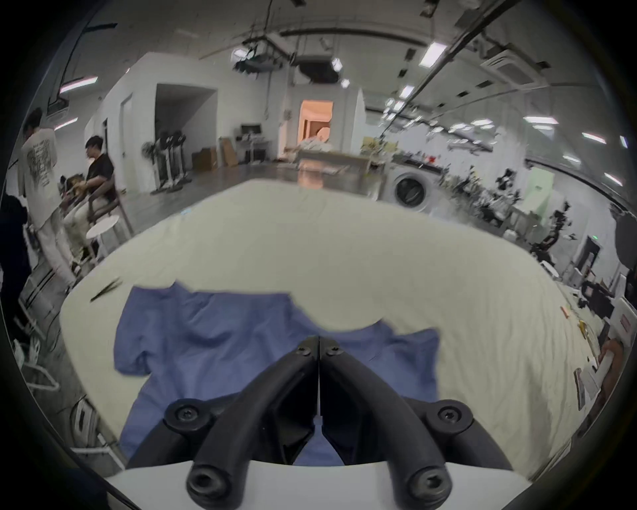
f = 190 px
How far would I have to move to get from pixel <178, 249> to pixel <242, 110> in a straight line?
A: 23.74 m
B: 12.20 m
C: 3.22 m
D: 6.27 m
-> D
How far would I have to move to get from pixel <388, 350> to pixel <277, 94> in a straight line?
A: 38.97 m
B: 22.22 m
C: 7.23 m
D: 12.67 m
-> C
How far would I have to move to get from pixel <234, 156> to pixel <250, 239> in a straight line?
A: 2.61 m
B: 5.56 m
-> B
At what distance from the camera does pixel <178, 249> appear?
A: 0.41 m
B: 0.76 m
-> A
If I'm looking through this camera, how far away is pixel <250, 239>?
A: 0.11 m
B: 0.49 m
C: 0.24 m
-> B
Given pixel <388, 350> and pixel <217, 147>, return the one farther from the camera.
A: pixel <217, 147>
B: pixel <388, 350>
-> A
